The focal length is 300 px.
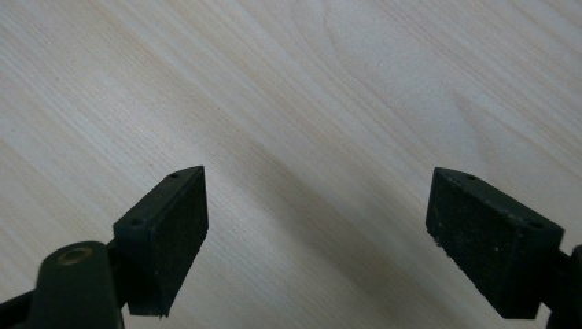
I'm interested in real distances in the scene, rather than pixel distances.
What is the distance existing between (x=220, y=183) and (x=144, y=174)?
0.04 m

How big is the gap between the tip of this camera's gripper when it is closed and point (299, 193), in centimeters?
2.2

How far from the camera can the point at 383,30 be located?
127mm

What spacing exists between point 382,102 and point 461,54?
0.04 metres

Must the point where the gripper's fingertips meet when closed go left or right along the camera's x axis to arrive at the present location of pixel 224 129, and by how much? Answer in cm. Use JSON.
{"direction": "left", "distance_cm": 3.9}

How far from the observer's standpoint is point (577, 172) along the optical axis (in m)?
0.12

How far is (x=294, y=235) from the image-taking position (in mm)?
133

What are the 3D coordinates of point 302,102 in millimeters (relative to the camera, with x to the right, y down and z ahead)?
(5, -27, 131)

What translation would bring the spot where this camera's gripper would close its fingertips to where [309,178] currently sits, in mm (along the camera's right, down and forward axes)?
(0, 0, 19)

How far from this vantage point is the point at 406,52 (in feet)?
0.41

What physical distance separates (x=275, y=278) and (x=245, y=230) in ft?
0.08

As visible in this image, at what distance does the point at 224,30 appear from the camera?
13.4 cm

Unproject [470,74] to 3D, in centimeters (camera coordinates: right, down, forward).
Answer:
(7.5, -3.7, 12.4)

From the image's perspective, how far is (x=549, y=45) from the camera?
12.1 cm

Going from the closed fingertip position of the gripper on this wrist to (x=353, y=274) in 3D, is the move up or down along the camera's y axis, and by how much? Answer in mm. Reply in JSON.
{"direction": "down", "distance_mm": 42}

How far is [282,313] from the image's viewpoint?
0.441ft

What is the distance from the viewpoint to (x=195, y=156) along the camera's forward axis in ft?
0.45

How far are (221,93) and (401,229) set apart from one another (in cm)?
9.9

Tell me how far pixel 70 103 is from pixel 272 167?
0.10 m

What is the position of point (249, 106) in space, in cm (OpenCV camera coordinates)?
(-1.9, -2.6, 13.4)

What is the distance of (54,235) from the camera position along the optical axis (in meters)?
0.14

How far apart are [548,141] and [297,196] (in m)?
0.11

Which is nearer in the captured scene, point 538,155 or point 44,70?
point 538,155
